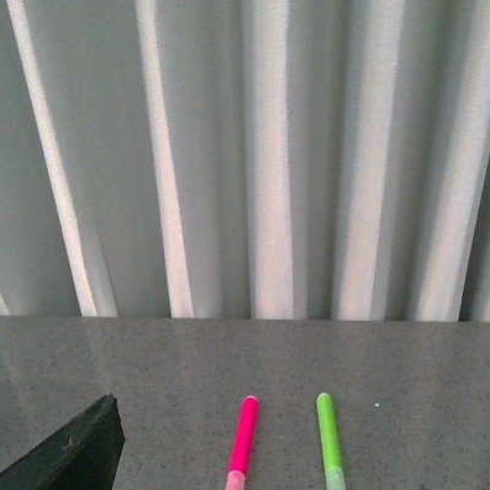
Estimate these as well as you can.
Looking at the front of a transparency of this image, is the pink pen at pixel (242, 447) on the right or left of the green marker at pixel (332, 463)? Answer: left
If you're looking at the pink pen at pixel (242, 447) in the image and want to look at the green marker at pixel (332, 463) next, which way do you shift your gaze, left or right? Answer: right
